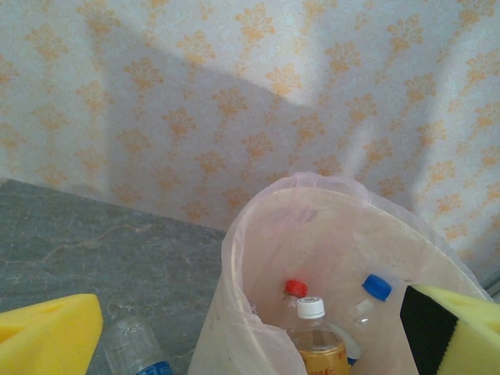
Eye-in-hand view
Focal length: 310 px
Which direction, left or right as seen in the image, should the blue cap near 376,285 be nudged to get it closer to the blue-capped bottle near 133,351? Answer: Left
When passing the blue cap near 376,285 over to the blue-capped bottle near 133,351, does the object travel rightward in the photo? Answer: No
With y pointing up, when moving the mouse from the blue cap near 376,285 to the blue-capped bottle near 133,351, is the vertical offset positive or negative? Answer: Negative
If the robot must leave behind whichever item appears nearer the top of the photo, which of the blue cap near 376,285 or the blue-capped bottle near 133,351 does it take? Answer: The blue-capped bottle
